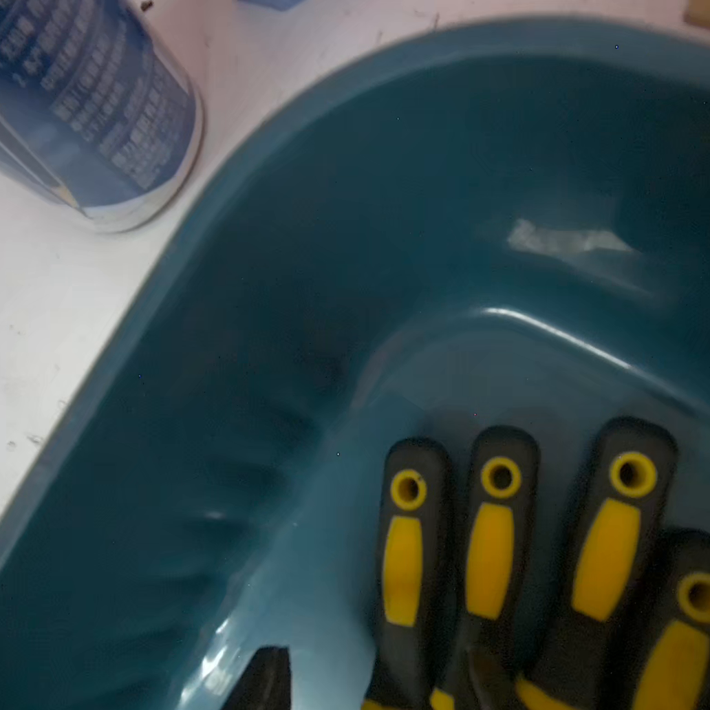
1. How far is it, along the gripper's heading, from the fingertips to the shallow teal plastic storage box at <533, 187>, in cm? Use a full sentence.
The fingertips would draw level with the shallow teal plastic storage box at <533, 187> after a forward move of 2.6cm.
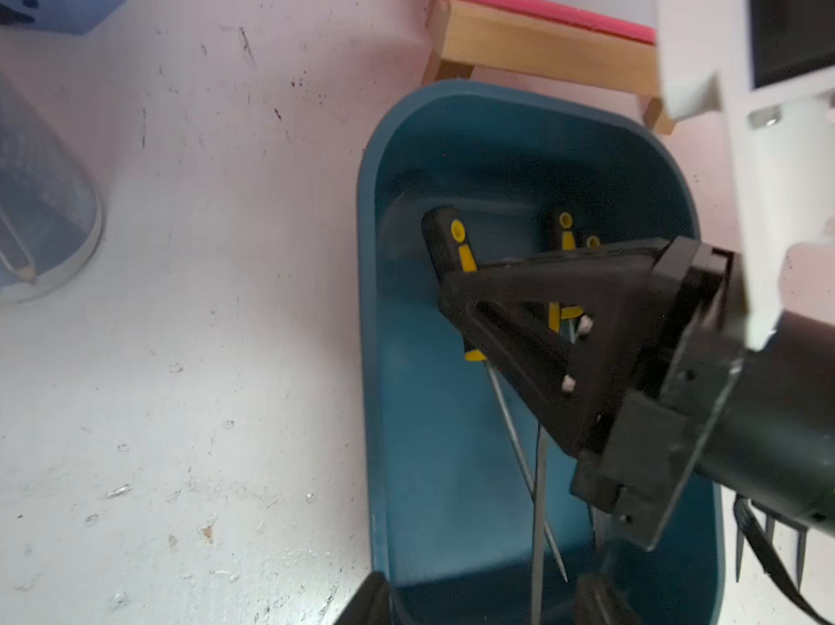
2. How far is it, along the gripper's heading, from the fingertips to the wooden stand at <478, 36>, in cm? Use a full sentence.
The fingertips would draw level with the wooden stand at <478, 36> after a forward move of 15.4cm.
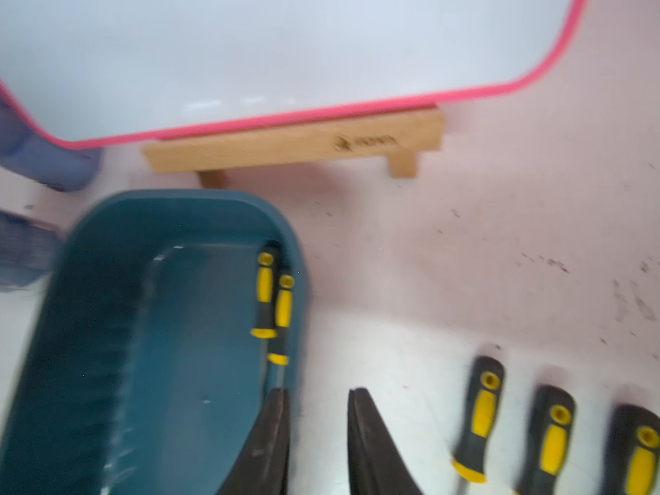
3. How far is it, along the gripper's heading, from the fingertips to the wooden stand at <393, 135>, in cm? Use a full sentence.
The fingertips would draw level with the wooden stand at <393, 135> after a forward move of 10.3cm.
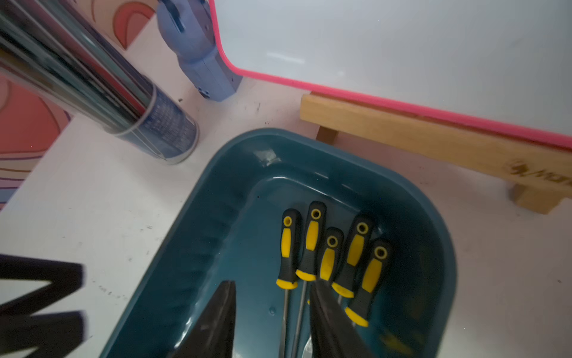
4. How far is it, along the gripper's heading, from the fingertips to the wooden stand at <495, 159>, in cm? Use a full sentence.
The fingertips would draw level with the wooden stand at <495, 159> after a forward move of 5.0cm.
